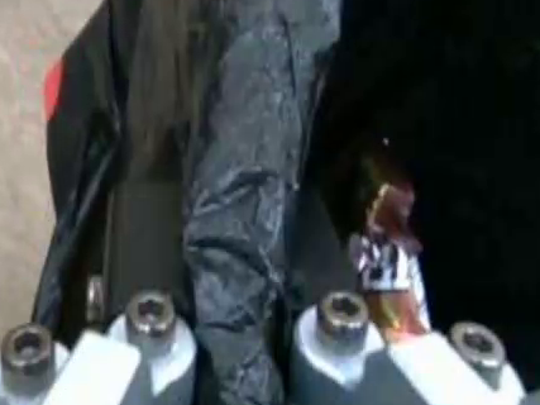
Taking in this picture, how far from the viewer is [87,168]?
15.5 centimetres

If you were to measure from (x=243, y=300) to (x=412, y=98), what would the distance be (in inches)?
6.15

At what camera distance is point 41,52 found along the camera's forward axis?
1.746 feet

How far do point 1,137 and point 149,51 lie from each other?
14.84 inches

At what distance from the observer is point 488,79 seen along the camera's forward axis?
23.2 centimetres

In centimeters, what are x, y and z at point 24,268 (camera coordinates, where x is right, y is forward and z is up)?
(-17.8, 43.0, -3.7)

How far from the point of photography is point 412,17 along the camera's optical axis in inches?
8.25

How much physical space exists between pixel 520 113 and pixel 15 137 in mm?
377

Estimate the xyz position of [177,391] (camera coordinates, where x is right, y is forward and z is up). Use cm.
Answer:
(-1.4, 9.0, -2.1)

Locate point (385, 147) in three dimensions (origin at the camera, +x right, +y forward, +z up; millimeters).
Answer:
(43, 252, 16)

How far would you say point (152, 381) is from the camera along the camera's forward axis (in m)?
0.090

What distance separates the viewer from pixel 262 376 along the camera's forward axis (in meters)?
0.094

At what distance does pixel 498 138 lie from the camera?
0.798 feet

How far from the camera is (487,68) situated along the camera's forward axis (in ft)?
0.752

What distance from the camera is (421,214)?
0.872 feet
